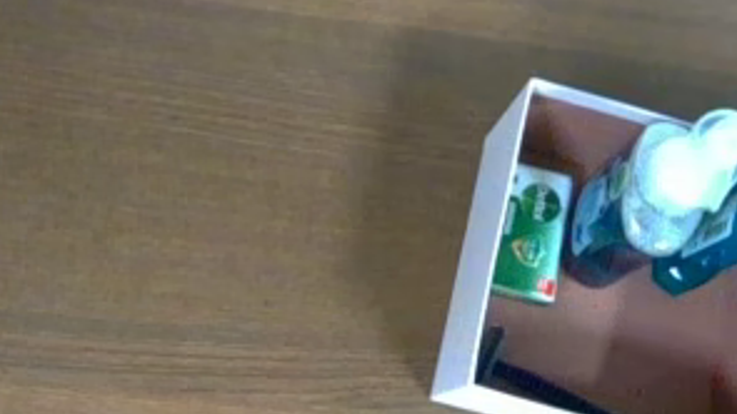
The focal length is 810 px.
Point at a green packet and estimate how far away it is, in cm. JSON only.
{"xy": [538, 195], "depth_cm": 53.5}
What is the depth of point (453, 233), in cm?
55.4
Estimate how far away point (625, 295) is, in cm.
55.8
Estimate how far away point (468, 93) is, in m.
0.580
